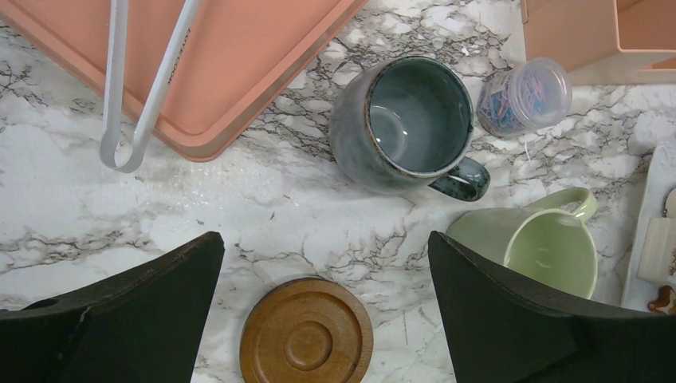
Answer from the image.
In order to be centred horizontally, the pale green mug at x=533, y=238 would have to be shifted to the left.
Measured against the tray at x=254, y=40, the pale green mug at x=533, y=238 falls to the right in the image.
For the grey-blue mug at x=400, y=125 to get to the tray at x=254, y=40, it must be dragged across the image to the left.
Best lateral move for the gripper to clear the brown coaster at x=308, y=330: right.
